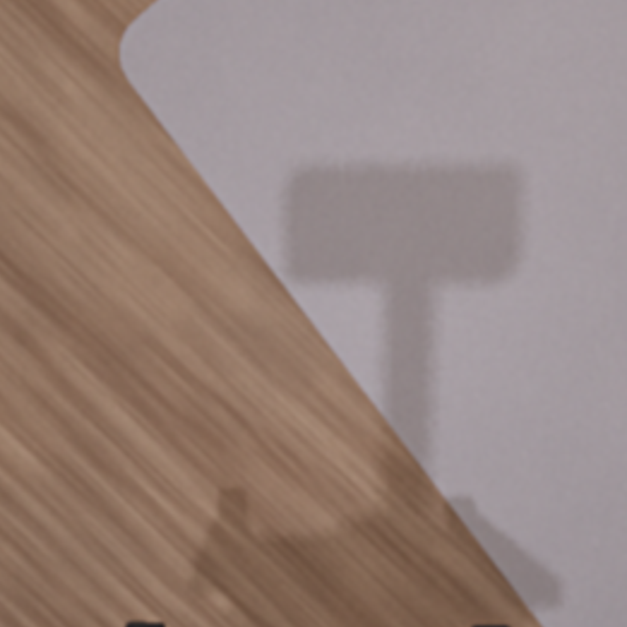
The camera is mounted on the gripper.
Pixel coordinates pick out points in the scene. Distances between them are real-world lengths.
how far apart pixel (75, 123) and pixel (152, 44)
37 millimeters.
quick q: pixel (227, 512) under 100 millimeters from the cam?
No.
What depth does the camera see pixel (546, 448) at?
231 millimeters.
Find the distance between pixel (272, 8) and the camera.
237 millimeters.
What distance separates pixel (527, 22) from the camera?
232 millimeters.
